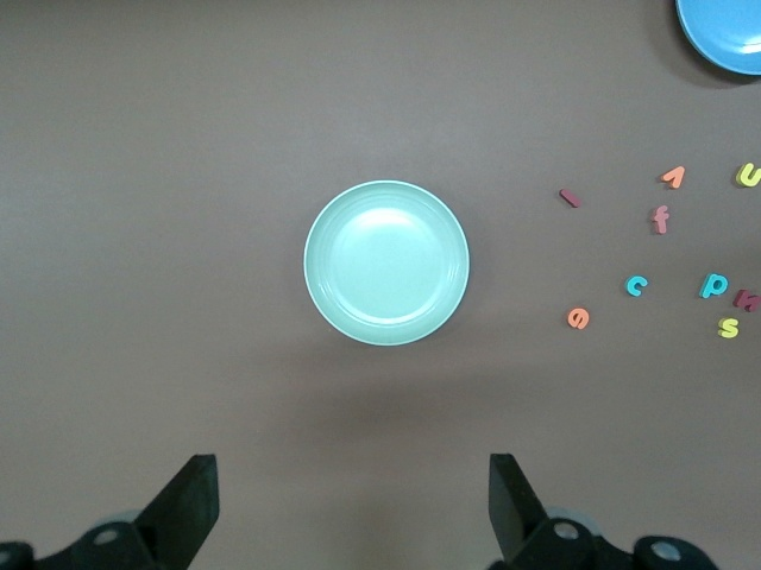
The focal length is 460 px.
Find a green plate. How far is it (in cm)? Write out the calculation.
Location: (387, 261)
Endpoints: (304, 263), (469, 263)
Size in pixels = 469 - 304 = 165 px
Actual size ≈ 19.6 cm
Distance from the camera = focal length * actual size / size in pixels = 460 * 19.6 / 165 = 54.6 cm
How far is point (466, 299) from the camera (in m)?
0.577
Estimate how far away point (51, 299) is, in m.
0.590
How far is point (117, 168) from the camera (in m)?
0.565
